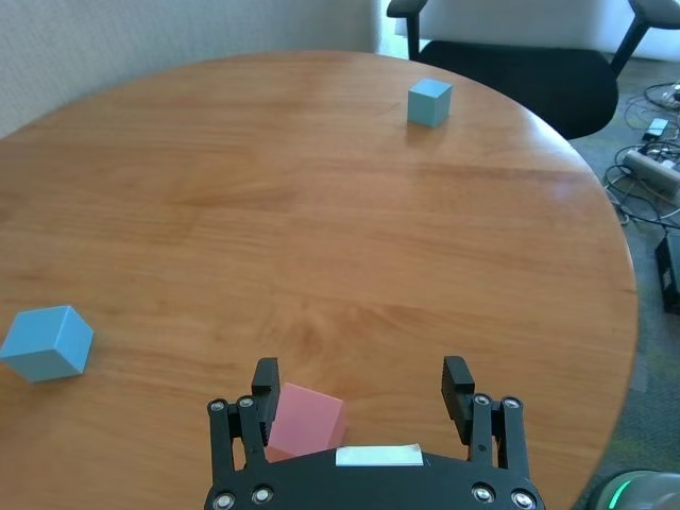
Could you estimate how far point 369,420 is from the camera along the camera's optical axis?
21.6 centimetres

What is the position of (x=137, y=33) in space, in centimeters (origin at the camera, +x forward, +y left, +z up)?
(55.4, 26.5, 30.3)

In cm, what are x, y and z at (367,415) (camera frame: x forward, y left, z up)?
(21.7, -1.7, -8.2)

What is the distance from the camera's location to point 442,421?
0.697 ft

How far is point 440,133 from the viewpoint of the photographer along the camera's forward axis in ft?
1.272

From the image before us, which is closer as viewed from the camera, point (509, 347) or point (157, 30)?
point (509, 347)

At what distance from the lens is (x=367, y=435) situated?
0.210 meters

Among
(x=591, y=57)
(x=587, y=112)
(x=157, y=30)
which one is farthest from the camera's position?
(x=591, y=57)

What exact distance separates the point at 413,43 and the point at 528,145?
1005mm

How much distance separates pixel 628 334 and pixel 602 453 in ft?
0.249

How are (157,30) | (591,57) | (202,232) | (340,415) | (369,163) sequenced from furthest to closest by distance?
1. (591,57)
2. (157,30)
3. (369,163)
4. (202,232)
5. (340,415)

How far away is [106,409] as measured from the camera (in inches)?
9.05

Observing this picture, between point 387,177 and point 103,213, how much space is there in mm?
240

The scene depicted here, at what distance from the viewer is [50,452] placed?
0.216m

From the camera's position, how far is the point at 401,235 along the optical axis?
304 mm

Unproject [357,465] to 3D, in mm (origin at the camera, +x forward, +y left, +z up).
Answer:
(103, -6, -52)

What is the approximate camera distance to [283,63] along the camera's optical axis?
0.516 meters

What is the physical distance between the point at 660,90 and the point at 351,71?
6.594 ft

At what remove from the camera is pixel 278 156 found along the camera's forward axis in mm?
382

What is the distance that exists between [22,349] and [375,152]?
294 mm

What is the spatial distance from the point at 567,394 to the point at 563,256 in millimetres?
101

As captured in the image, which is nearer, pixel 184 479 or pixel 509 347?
pixel 184 479

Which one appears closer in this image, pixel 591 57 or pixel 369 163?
pixel 369 163
